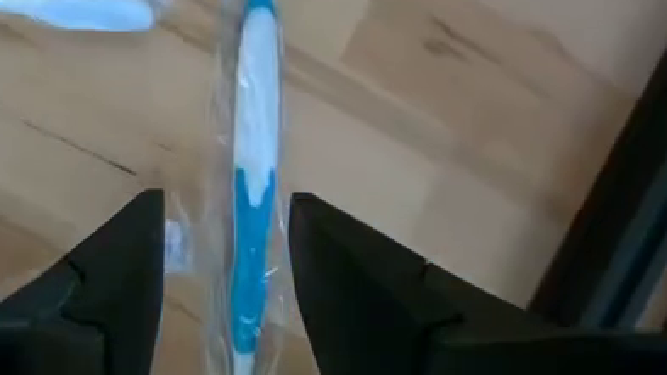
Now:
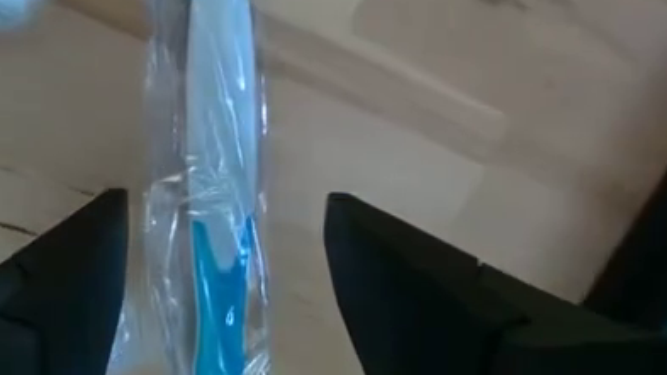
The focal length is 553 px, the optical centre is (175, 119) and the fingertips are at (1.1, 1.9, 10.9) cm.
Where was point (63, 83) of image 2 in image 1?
[162, 73]
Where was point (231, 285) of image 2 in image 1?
[259, 219]
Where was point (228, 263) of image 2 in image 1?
[257, 201]
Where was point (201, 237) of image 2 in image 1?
[240, 178]
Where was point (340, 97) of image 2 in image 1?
[334, 105]
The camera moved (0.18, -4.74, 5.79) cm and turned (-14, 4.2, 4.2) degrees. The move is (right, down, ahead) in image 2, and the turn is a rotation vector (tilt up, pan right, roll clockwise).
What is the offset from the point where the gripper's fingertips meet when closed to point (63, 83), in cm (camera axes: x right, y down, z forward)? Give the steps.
In image 1: (162, 73)
Lens distortion: small
Corrected for the turn = (162, 73) rotated by (14, -4.2, -4.2) degrees = (111, -67)
Disparity in y = -67 - 83 = -150 px
Pixels from centre = -67 - 119 = -186 px
Depth = (focal length · move down - pixels from centre · move ahead) / disparity = (553 · (-4.74) - (-186) · 5.79) / (-150) = (-2621.22 - (-1076.94)) / (-150) = -1544.28 / (-150) = 10.3 cm
Right of the camera = (x - centre x) · depth / focal length = (63 - 175) · 10.3 / 553 = -2.1 cm
Down from the camera = (y - centre y) · depth / focal length = (83 - 119) · 10.3 / 553 = -0.7 cm
From the fingertips = (right, down, depth) - fingertips = (-2.1, -0.7, 10.3) - (1.1, 1.9, 10.9) = (-3.2, -2.6, -0.6) cm
If I closed now, would that point be between the fingertips? no
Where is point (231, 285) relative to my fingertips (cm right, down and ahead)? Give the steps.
In image 1: (259, 219)
Lens distortion: small
Corrected for the turn = (259, 219) rotated by (14, -4.2, -4.2) degrees = (219, 78)
Disparity in y = 78 - 285 = -207 px
Pixels from centre = 78 - 119 = -41 px
Depth = (focal length · move down - pixels from centre · move ahead) / disparity = (553 · (-4.74) - (-41) · 5.79) / (-207) = (-2621.22 - (-237.39)) / (-207) = -2383.83 / (-207) = 11.5 cm
Right of the camera = (x - centre x) · depth / focal length = (231 - 175) · 11.5 / 553 = 1.2 cm
Down from the camera = (y - centre y) · depth / focal length = (285 - 119) · 11.5 / 553 = 3.5 cm
From the fingertips = (right, down, depth) - fingertips = (1.2, 3.5, 11.5) - (1.1, 1.9, 10.9) = (0.1, 1.6, 0.6) cm
If I closed now, would that point be between the fingertips? maybe
